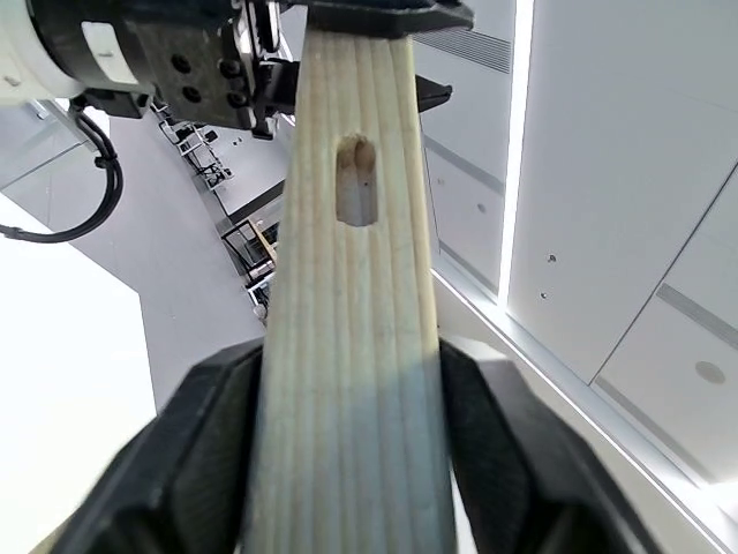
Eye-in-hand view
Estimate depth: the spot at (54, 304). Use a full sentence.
The range from the camera to the spot at (54, 304) is 537 mm.
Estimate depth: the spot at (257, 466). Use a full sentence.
The range from the camera to the spot at (257, 466) is 72 mm.
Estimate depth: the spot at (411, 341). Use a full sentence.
The range from the camera to the spot at (411, 341) is 82 mm.
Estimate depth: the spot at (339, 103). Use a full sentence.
The range from the camera to the spot at (339, 103) is 110 mm.
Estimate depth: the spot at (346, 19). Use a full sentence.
The range from the camera to the spot at (346, 19) is 121 mm.
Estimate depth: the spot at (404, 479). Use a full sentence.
The range from the camera to the spot at (404, 479) is 70 mm.
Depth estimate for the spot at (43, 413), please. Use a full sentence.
The image puts the spot at (43, 413) at a depth of 414 mm.
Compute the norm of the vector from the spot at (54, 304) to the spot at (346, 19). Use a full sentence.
A string stretched from the spot at (54, 304) to the spot at (346, 19) would measure 635 mm.
